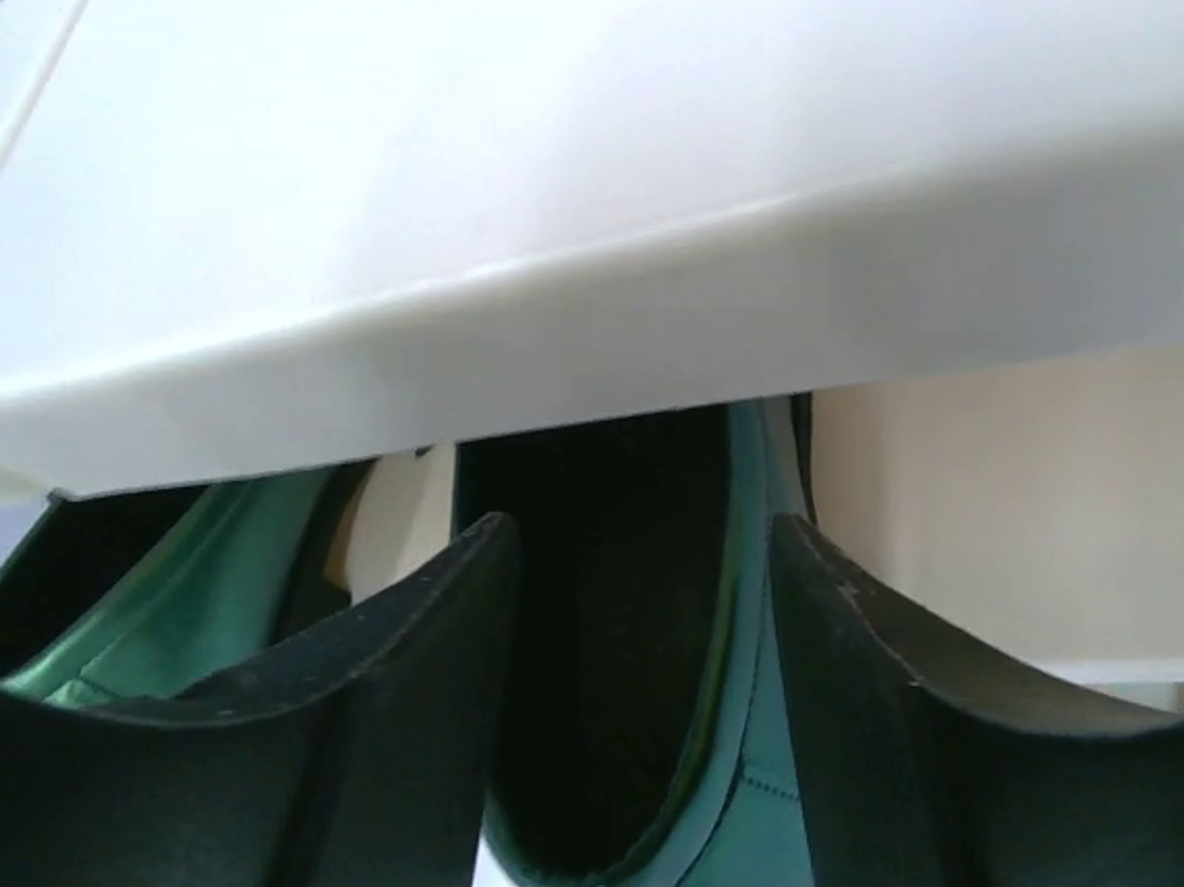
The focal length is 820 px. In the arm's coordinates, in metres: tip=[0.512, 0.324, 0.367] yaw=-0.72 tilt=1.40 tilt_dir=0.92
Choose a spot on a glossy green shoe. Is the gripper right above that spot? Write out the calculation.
Glossy green shoe: at (135, 593)
Where the gripper would land: (795, 656)
Gap right in the image ≈ -0.164 m
Gap up in the image ≈ 0.013 m
Image right, in the arm's axes = (cos(yaw), sin(yaw)) = (cos(-0.72), sin(-0.72)) = (0.752, -0.659)
Image up, in the arm's axes = (-sin(yaw), cos(yaw)) = (0.659, 0.752)
Move = gap right × image right + gap up × image up = -0.164 × (0.752, -0.659) + 0.013 × (0.659, 0.752) = (-0.115, 0.118) m
Goal = tip + move = (0.512, 0.324) + (-0.115, 0.118) = (0.397, 0.442) m
Length of the move = √((-0.115)² + 0.118²) = 0.165 m
Lined up (within 0.02 m)? 0.165 ≥ 0.02, so no
